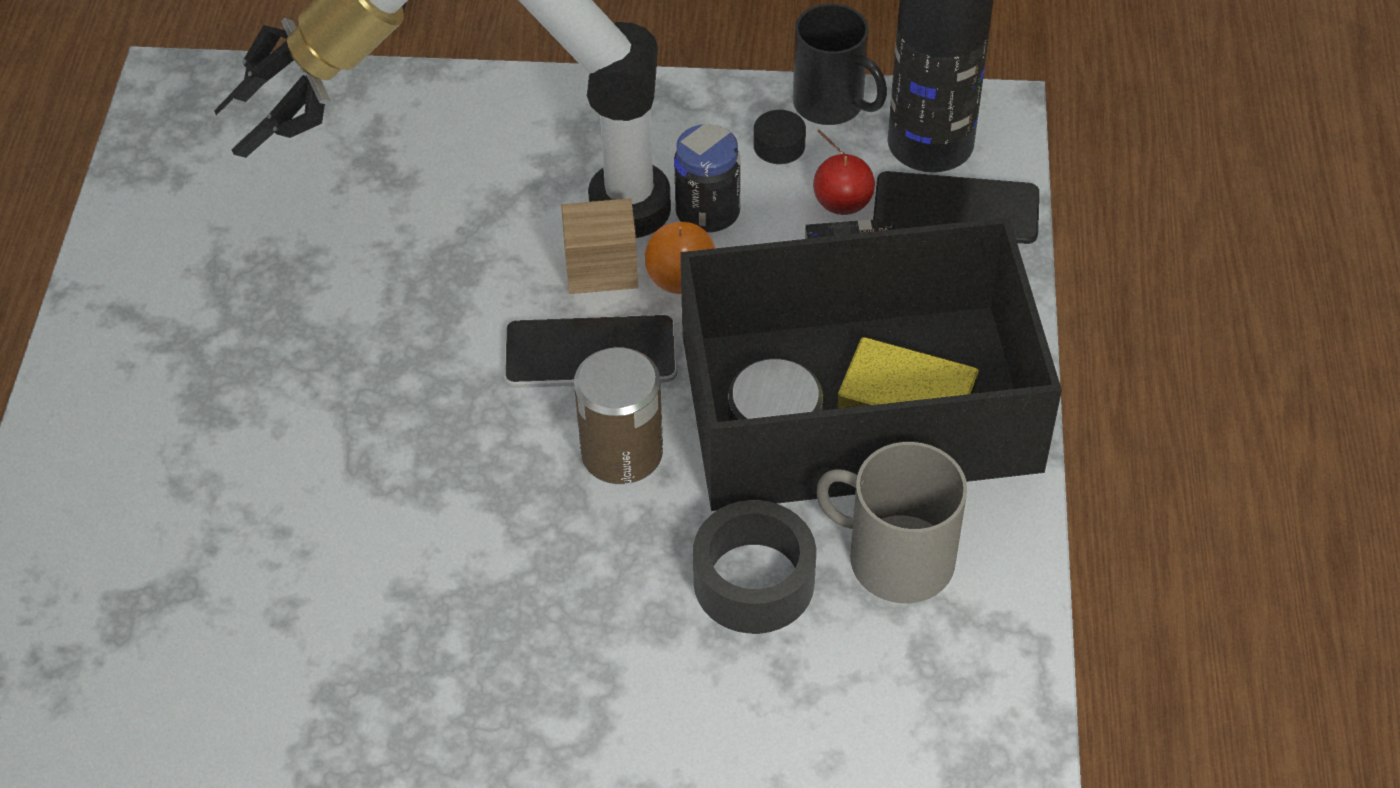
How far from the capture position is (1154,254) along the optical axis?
2824 millimetres

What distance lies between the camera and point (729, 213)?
78.67 inches

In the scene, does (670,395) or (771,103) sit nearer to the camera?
(670,395)

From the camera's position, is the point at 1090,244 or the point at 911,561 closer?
the point at 911,561

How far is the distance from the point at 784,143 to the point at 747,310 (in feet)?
0.754

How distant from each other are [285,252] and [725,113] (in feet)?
1.538

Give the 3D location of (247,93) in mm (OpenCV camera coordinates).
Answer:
(-432, -287, 1965)

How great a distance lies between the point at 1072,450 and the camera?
2623mm

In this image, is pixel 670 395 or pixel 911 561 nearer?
pixel 911 561

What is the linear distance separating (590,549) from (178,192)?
0.604 meters

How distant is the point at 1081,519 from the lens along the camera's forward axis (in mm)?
2558

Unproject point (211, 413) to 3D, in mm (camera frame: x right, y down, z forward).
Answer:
(-447, 18, 1886)

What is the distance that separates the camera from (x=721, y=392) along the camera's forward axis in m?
1.891

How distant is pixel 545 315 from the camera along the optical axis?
1954 mm

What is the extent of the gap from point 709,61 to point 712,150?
45.16 inches

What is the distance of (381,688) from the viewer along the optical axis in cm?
170.8

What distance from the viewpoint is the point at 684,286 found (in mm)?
1835
